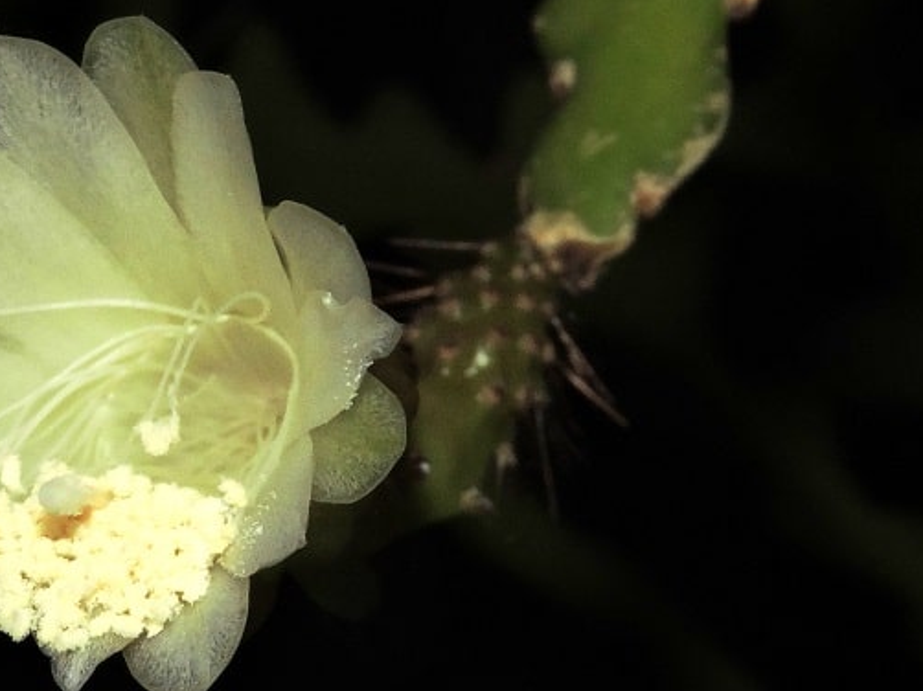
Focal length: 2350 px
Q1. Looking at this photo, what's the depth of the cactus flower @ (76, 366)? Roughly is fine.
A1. It's 7 inches away.

